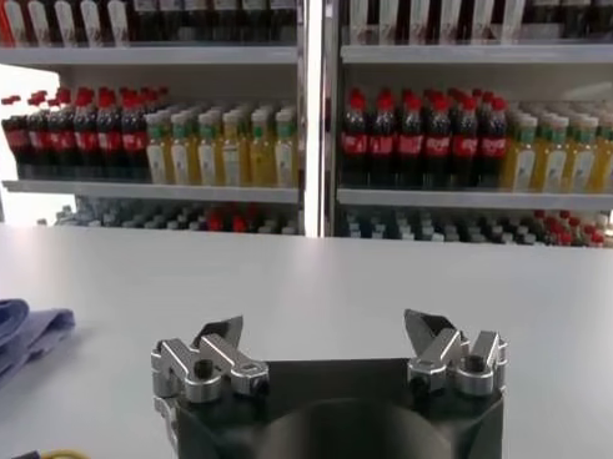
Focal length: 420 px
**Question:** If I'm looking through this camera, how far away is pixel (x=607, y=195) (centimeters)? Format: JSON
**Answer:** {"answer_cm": 101.1}

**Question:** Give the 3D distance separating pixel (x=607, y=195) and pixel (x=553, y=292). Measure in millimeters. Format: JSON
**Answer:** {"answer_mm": 763}

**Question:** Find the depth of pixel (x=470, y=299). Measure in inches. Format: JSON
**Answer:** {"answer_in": 16.9}

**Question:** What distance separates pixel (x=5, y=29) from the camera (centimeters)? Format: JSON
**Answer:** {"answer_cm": 114.0}

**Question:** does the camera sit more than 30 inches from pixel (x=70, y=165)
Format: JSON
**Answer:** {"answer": true}

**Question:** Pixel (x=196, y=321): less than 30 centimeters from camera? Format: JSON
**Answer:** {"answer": false}

